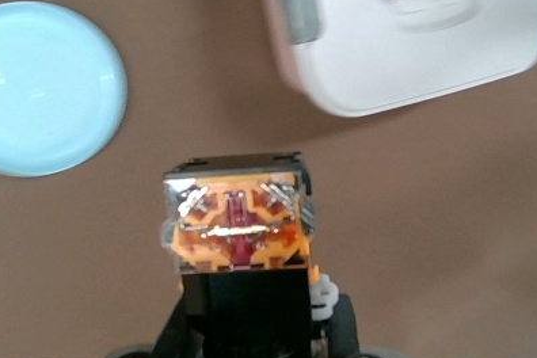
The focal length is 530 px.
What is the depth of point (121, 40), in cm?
60.4
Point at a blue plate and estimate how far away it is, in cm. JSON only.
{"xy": [25, 86], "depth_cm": 57.1}
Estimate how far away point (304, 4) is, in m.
0.513
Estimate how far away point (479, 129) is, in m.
0.793
